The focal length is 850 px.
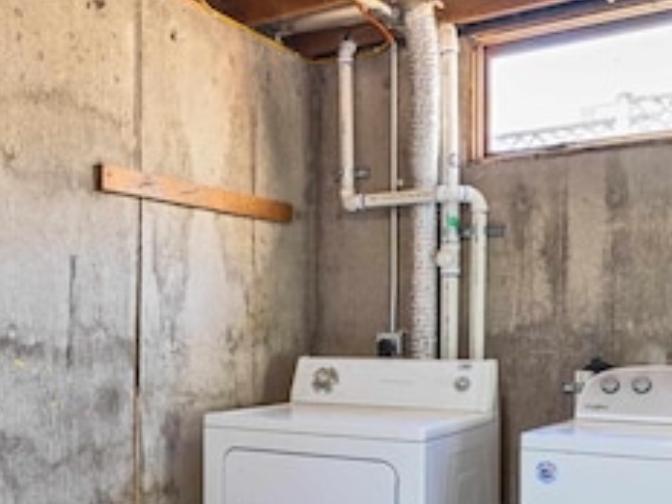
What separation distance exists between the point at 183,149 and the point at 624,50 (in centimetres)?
159

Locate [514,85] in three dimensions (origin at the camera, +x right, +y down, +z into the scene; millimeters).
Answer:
(662, -616, 3363)

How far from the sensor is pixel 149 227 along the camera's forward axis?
2.80m

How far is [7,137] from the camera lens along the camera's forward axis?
2351mm

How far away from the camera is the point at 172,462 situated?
2.83 m

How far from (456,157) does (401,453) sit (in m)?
1.24

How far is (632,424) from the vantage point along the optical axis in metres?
2.53

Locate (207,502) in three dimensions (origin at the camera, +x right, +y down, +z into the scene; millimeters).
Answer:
(-432, 835, 2739)

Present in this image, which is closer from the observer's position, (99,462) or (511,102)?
(99,462)

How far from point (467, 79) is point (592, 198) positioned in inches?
26.8

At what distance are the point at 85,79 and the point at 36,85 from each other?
7.7 inches

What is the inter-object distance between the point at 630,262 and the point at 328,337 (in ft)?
3.98

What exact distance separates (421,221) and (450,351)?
495mm

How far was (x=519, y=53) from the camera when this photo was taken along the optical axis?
11.0 feet

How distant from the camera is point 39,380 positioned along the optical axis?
93.5 inches

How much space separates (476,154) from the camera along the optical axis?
3312 mm

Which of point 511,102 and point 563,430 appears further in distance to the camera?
point 511,102

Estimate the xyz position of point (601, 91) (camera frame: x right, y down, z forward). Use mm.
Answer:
(929, -556, 3172)

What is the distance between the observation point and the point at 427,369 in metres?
2.94

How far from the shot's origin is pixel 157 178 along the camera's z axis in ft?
9.22
